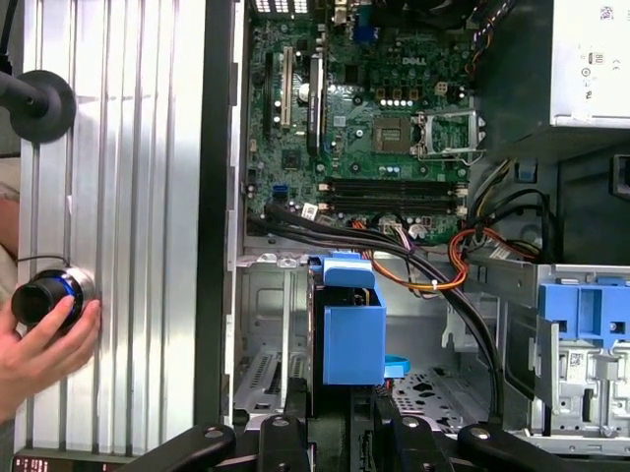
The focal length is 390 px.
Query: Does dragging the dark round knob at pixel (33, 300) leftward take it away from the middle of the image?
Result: yes
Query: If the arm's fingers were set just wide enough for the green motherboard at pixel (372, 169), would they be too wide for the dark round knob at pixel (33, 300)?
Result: yes
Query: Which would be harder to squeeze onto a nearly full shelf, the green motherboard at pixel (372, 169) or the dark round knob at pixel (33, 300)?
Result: the green motherboard
